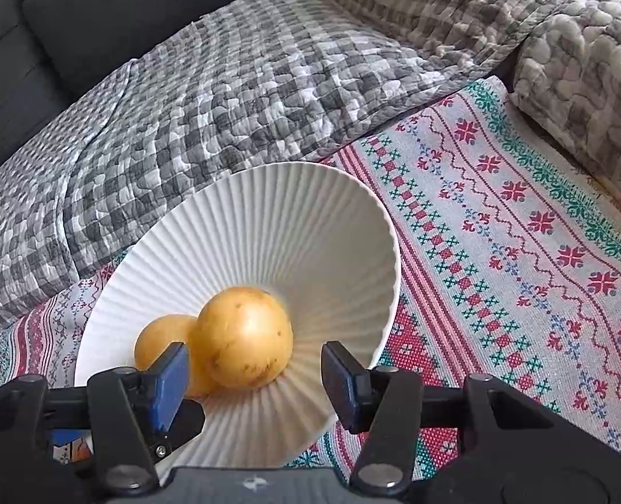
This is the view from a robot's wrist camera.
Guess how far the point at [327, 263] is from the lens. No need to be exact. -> 23 cm
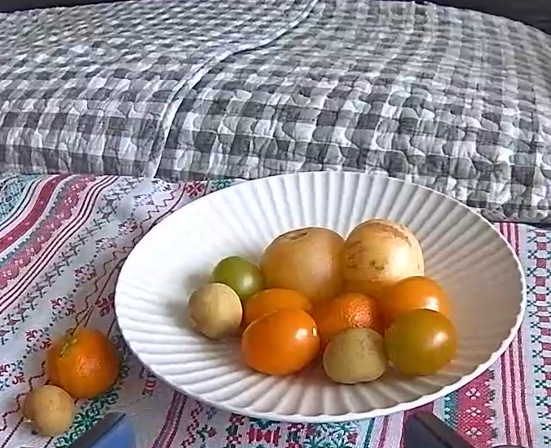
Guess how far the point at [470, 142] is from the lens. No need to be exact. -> 42 cm
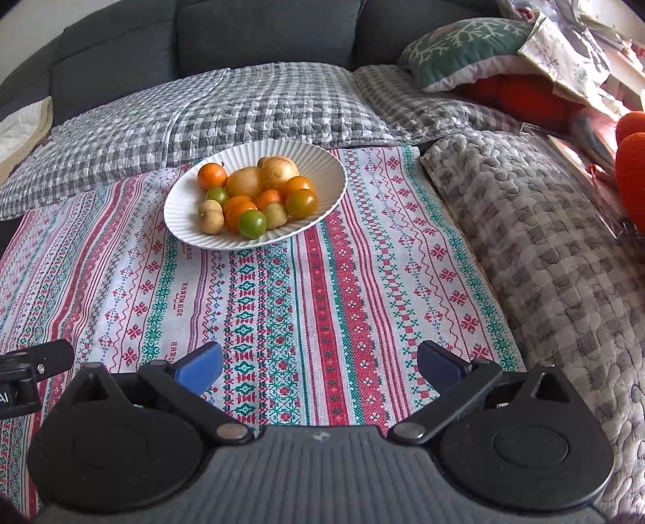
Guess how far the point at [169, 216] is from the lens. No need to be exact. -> 30 cm
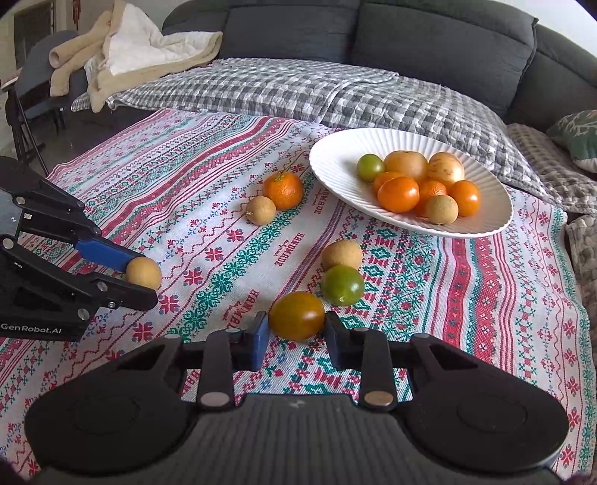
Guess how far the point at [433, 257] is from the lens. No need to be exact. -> 20 cm
